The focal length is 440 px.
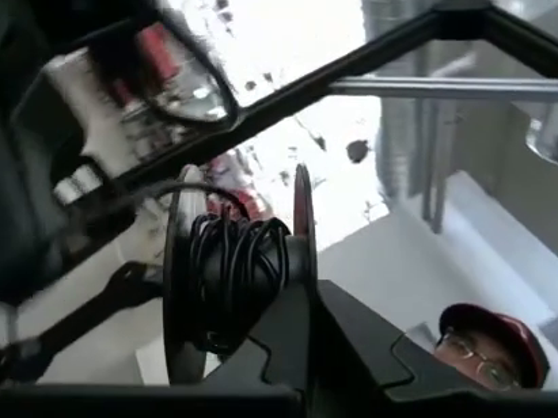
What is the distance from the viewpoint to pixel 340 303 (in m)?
0.088

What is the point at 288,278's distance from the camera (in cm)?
10.3

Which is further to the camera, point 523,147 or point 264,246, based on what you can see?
point 523,147

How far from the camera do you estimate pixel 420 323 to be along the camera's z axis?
3189 millimetres

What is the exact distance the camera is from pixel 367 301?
3395 mm

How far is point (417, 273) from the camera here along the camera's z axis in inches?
134.24

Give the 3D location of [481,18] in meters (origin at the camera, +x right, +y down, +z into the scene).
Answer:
(0.273, -0.257, 0.608)

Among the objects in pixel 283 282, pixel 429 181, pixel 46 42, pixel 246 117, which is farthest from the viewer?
pixel 429 181

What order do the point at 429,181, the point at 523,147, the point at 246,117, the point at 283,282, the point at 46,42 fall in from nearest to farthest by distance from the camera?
1. the point at 283,282
2. the point at 46,42
3. the point at 246,117
4. the point at 523,147
5. the point at 429,181

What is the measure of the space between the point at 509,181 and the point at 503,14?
299.1 cm

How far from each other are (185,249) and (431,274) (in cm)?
350.0

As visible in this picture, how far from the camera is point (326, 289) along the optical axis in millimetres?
96

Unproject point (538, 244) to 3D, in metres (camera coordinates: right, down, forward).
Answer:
(1.886, 0.265, 3.241)

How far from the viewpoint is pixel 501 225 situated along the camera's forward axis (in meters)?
3.403

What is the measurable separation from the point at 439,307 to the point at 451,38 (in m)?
2.902

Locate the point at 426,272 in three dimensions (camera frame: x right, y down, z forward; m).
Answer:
(1.132, 0.487, 3.395)

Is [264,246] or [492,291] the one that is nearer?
[264,246]

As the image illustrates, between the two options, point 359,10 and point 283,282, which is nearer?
point 283,282

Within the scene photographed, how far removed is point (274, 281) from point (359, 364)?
4.3 cm

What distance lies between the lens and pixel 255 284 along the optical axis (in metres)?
0.108

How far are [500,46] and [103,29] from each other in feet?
1.942

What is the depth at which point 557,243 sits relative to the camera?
10.124 ft

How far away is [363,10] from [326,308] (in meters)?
3.113
